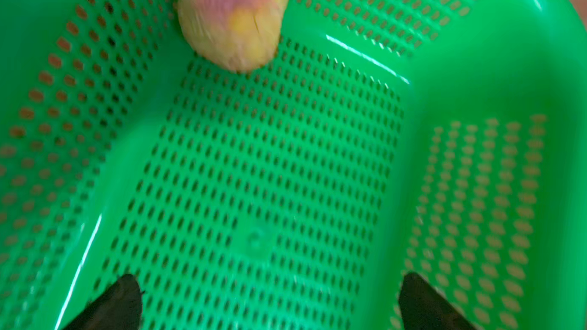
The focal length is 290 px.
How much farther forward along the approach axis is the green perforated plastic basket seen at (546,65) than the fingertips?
Approx. 92mm.

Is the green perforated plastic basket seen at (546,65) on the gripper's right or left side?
Right, no doubt.

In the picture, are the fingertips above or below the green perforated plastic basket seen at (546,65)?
The fingertips appear below the green perforated plastic basket seen at (546,65) in the picture.

